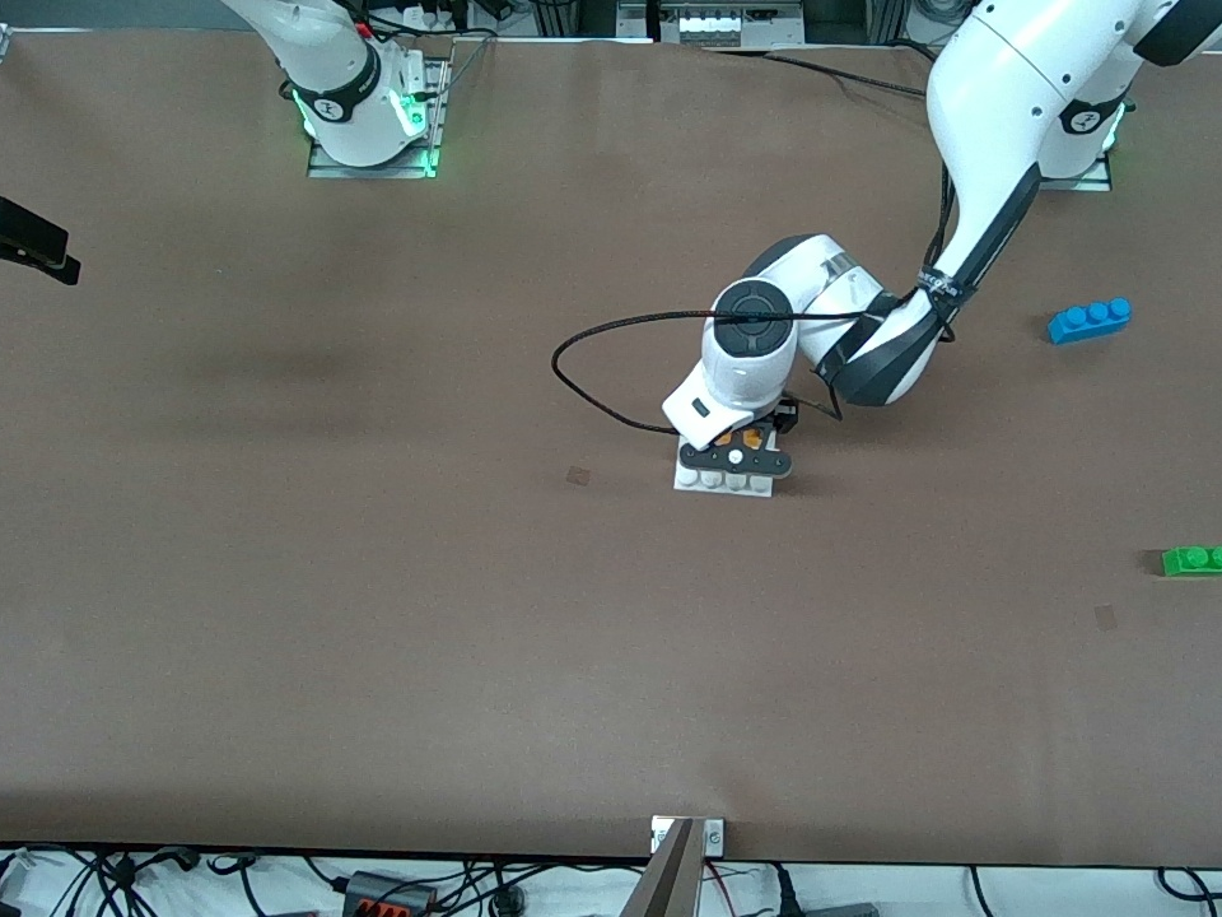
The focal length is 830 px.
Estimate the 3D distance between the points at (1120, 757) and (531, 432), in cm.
84.5
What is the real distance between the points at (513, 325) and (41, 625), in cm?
70.6
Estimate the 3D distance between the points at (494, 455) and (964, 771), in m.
0.716
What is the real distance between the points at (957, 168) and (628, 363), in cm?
58.3
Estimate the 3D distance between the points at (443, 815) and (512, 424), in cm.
49.5
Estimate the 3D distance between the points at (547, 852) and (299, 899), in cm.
28.9
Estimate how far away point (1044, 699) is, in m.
1.012
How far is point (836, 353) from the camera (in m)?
0.755
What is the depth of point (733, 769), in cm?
99.1
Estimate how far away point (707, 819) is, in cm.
96.8
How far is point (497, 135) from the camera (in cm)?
128.7
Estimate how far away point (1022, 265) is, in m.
1.211
